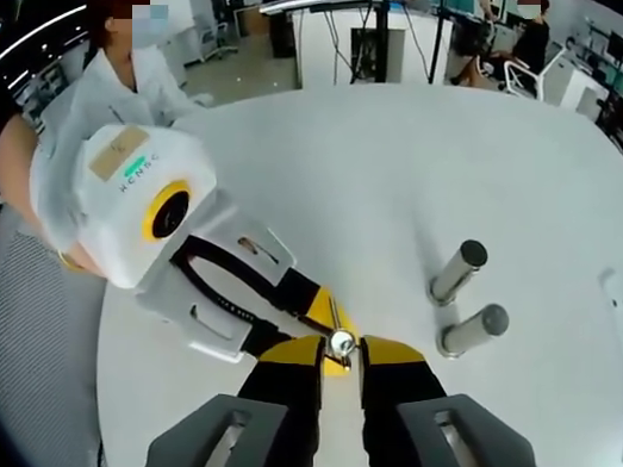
Which of the two, the metal pin @ x=341, y=346 or pixel x=527, y=331, is further from the camera?
pixel x=527, y=331

In this image, is pixel x=522, y=99 over 200 mm away from the camera?
yep

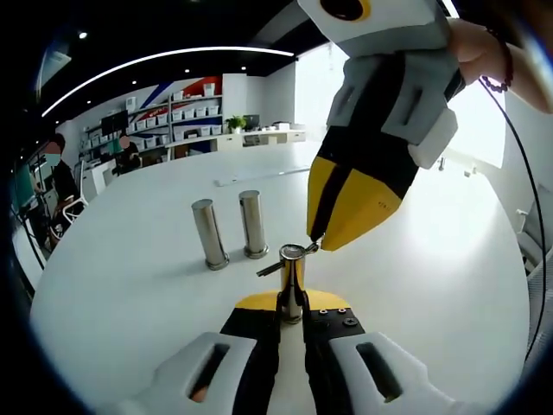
Which of the two, pixel x=308, y=128 or the metal pin @ x=293, y=281, is further from the camera?
pixel x=308, y=128

In this image, is pixel x=364, y=282 over 300 mm away from the camera?
nope

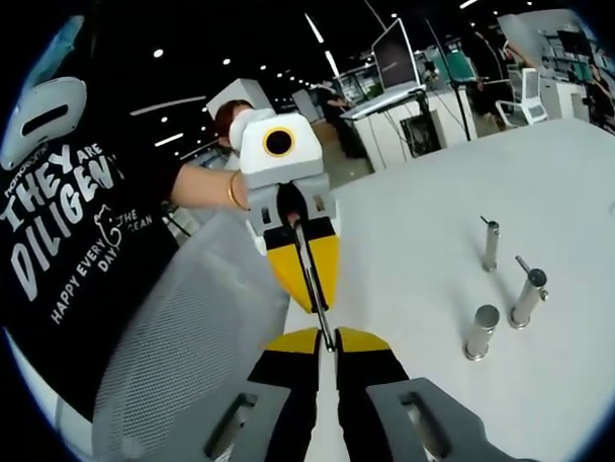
Which of the two, pixel x=224, y=266 or pixel x=225, y=370, is further from the camera?
pixel x=224, y=266

In this image, is pixel x=364, y=130 over 3300 mm away from the camera?
nope

